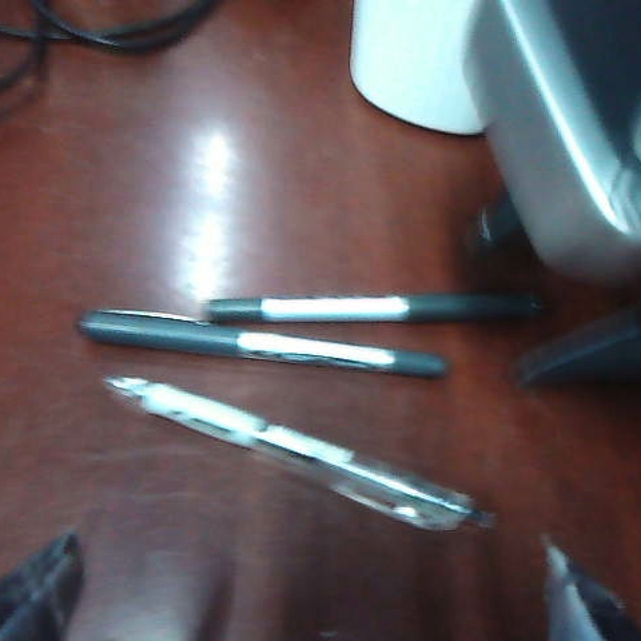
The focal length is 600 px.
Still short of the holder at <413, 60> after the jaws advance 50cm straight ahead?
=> No.
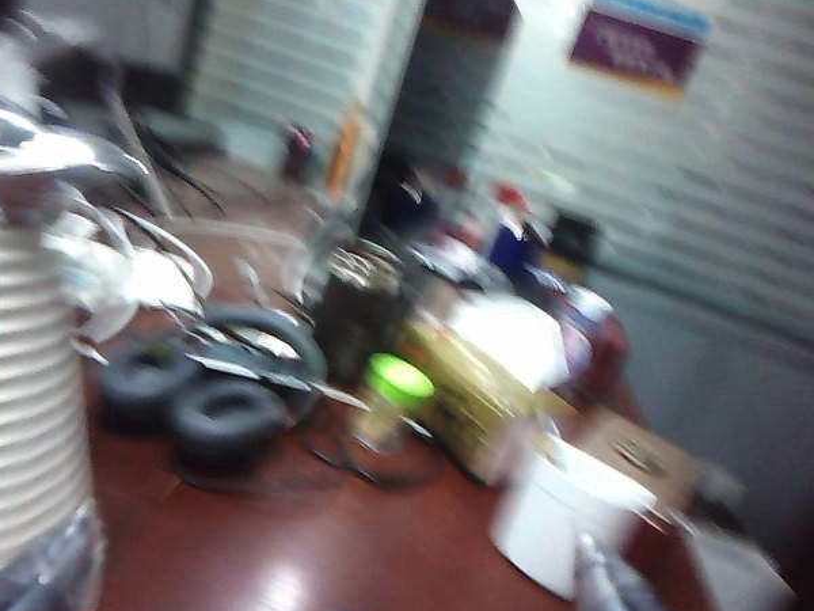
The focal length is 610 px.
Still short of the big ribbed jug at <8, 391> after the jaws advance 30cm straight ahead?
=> No.
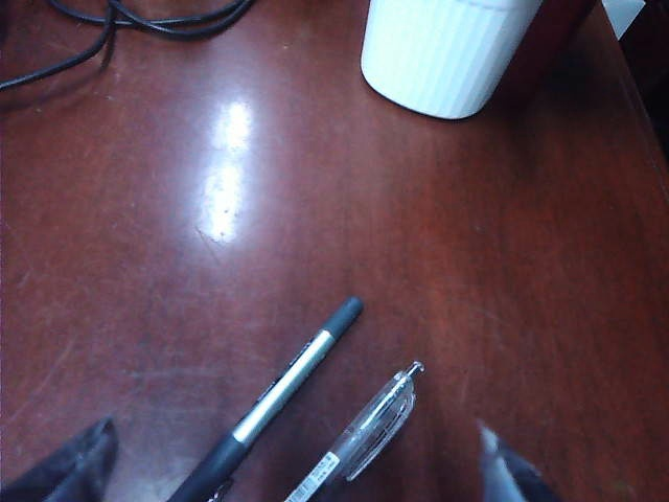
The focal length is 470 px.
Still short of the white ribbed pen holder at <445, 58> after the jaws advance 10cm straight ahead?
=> Yes.
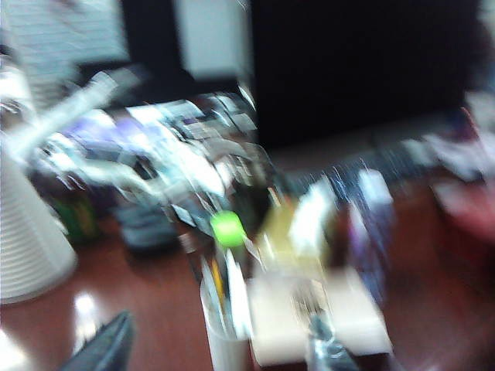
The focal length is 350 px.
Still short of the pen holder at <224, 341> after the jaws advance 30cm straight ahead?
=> No.
